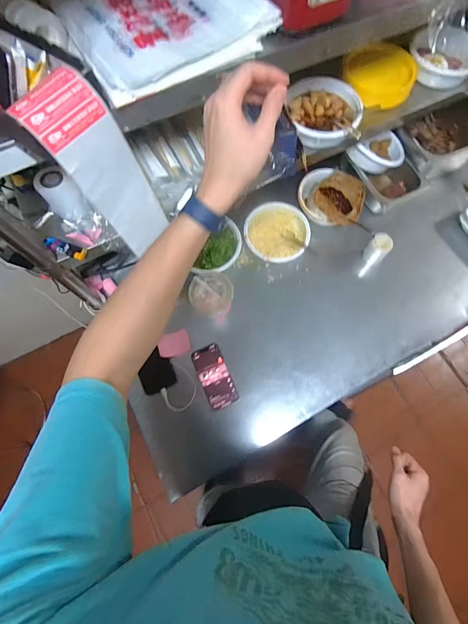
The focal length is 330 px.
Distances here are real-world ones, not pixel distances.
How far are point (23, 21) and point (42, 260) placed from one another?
34.4cm

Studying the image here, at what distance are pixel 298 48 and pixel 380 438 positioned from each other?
1673 millimetres

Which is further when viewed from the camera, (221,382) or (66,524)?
(221,382)

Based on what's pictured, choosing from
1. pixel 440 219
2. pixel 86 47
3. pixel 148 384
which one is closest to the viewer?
pixel 86 47

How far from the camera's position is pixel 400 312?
858mm

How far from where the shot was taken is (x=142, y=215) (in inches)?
18.71

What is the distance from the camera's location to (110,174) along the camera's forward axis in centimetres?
41.3

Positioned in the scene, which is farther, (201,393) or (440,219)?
(440,219)

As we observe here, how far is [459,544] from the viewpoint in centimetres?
140.9

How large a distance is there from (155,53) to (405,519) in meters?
0.802

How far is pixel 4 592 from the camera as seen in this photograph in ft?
0.733

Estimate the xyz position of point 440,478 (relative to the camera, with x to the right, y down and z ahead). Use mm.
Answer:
(969, 771, 1535)

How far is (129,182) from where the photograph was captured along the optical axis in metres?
0.434

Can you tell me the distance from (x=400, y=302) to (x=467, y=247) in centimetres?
26.0

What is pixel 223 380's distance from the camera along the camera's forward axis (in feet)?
2.588

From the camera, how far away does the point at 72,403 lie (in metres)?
0.332

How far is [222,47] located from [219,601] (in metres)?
0.611

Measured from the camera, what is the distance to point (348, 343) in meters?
0.844

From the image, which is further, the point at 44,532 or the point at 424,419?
the point at 424,419

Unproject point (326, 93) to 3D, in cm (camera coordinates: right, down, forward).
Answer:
(20.7, -48.9, 68.4)

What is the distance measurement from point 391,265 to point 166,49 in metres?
0.734

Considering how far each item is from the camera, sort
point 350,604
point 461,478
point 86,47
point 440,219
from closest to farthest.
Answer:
point 350,604 → point 86,47 → point 440,219 → point 461,478

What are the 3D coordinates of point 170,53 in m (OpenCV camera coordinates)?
(-0.082, -0.333, 0.405)
